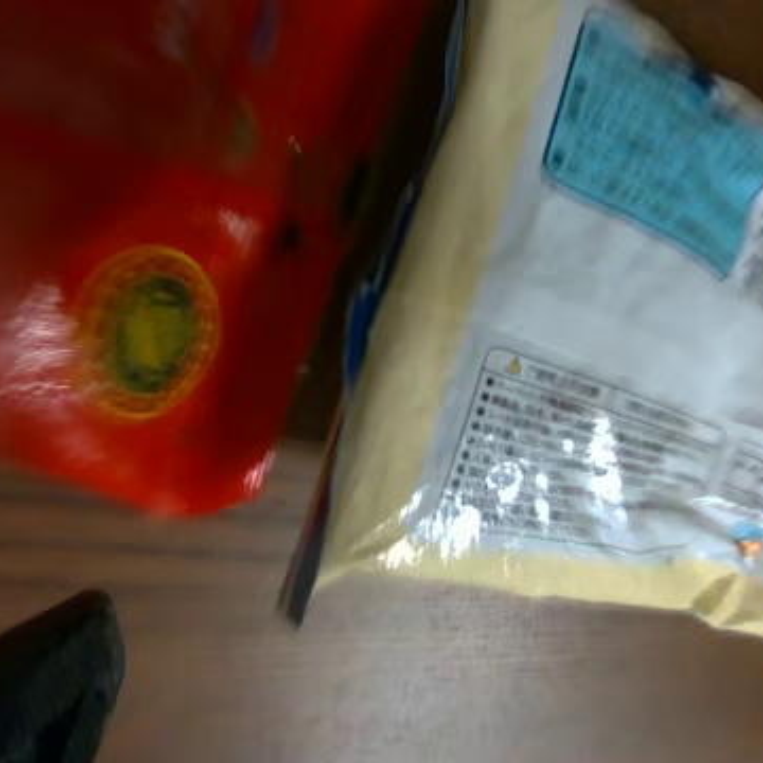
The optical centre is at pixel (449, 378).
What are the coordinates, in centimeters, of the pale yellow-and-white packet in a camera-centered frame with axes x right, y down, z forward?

(5.3, -0.5, 15.2)

